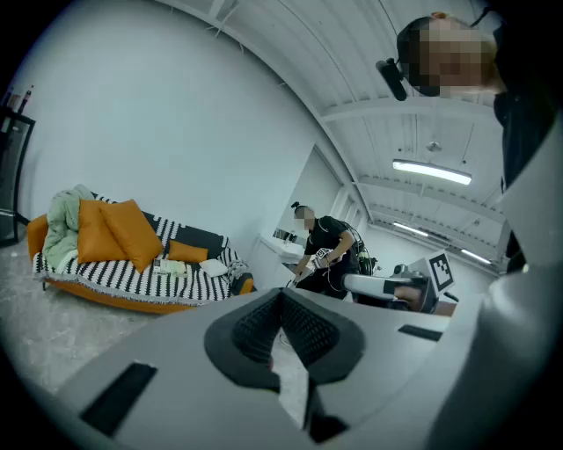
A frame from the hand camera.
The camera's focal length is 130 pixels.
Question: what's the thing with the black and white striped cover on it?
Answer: a couch

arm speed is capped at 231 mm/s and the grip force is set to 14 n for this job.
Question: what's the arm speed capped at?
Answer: the arm speed is capped at 231 mm/s.

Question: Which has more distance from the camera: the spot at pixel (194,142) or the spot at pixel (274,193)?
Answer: The spot at pixel (274,193).

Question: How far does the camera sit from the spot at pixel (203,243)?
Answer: About 1254 millimeters.

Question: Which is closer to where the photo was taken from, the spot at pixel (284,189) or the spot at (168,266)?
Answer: The spot at (168,266).

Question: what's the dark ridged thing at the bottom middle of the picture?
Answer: it's the gripper's pair of jaws.

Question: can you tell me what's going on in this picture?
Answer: a fisheye view from a gripper over a grey surface shows a room with a couch with orange pillows, one person in dark clothes leaning forward, and another person close by at the top right.

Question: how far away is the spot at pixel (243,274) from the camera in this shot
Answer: About 1065 millimeters.

